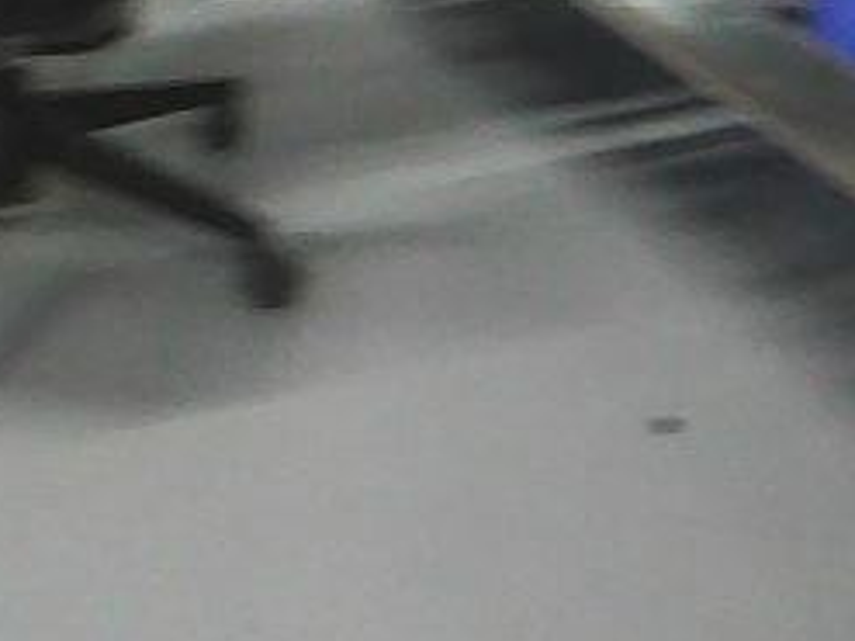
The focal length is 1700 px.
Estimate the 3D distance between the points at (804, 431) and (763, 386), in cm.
8.1
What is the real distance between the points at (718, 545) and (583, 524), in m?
0.117
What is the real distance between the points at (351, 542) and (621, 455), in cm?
27.8
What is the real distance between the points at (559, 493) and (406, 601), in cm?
20.7
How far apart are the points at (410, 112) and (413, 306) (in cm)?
48.9
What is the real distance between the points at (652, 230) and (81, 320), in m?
0.652
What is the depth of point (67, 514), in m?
1.524
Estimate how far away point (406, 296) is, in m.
1.881
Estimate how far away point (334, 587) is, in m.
1.434
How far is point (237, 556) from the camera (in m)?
1.481
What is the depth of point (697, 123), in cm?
219.9
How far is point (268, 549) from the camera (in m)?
1.493
